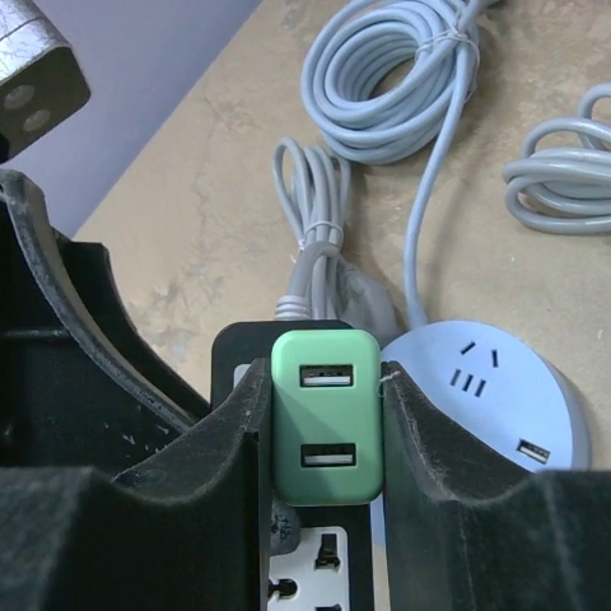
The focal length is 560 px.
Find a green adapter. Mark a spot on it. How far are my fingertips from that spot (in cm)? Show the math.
Where the fingertips would meet: at (331, 371), depth ≈ 15.0 cm
Green adapter: at (325, 362), depth ≈ 12.7 cm
Forward = object depth − fingertip depth = 12.7 − 15.0 = -2.3 cm
Right of the fingertips ≈ -0.1 cm
Down from the fingertips ≈ -0.4 cm
Straight-line distance = √(forward² + right² + down²) = √((-2.3)² + (-0.1)² + (-0.4)²) = 2.3 cm
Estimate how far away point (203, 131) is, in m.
0.48
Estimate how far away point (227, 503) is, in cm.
6.5
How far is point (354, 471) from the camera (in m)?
0.12
